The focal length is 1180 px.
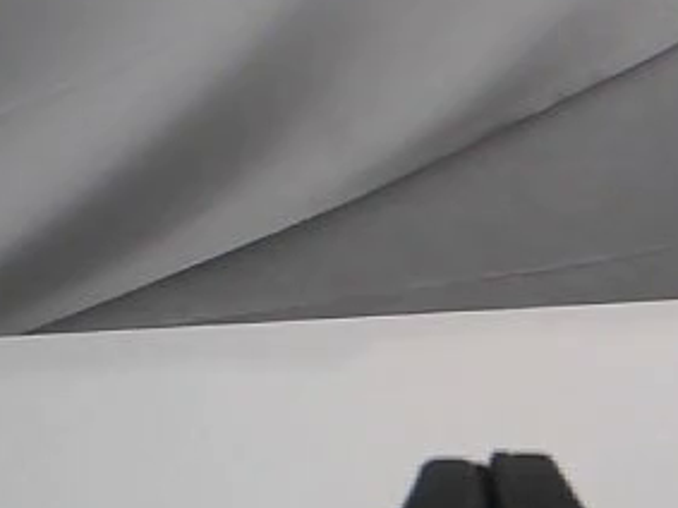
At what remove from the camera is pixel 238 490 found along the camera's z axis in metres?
0.421

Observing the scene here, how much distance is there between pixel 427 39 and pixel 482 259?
0.493 ft

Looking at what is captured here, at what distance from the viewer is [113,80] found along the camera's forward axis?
2.459ft

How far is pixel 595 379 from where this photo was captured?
0.429m

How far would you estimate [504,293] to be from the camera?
0.773 metres

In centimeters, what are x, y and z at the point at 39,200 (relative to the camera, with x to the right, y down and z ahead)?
(-19.1, -3.4, 79.1)

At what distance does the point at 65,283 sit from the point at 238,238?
0.409ft

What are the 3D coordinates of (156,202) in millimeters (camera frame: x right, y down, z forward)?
(-117, -33, 784)

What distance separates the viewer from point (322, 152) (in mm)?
748

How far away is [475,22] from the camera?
69.1 centimetres

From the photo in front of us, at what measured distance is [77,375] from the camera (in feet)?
1.631

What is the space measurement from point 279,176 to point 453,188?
0.366ft

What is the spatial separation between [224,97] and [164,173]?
69mm

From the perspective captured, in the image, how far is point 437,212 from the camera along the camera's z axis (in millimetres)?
754

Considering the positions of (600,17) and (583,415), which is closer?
(583,415)

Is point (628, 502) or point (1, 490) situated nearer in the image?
point (628, 502)

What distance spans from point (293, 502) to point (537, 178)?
0.376 metres

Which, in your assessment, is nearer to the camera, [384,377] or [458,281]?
[384,377]

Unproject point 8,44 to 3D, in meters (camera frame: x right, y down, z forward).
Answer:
(-0.196, -0.125, 0.742)

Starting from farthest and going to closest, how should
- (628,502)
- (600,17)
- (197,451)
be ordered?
(600,17)
(197,451)
(628,502)

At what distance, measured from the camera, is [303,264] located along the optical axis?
2.606 ft

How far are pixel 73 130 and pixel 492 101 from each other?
0.867ft

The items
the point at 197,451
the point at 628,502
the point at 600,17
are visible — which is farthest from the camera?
the point at 600,17
